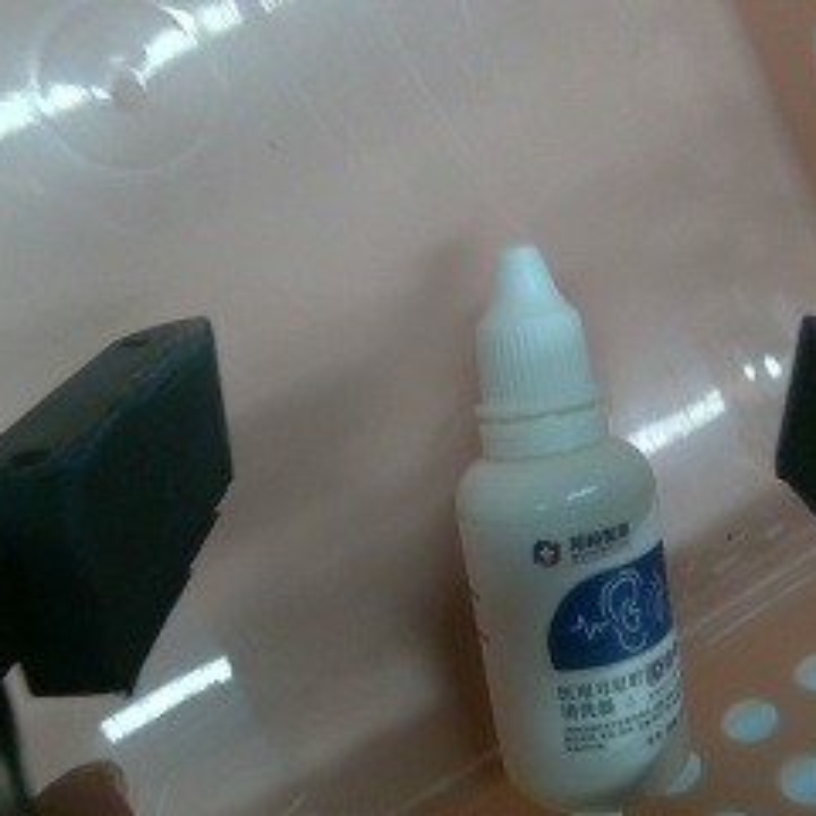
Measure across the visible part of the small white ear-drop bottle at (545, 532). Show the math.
Physical size ≈ 2.8 cm
Opposite edges: (464, 544), (656, 517)
Size in the image = sqrt((656 - 464)^2 + (544 - 517)^2) = 194 px
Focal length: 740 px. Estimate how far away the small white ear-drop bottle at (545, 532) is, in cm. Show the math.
Depth = focal length * physical size / size in the image = 740 * 2.8 / 194 = 10.7 cm
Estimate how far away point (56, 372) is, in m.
0.117
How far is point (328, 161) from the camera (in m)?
0.120
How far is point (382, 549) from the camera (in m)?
0.129
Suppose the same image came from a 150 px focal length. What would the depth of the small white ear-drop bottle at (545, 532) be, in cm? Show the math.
Depth = focal length * physical size / size in the image = 150 * 2.8 / 194 = 2.2 cm
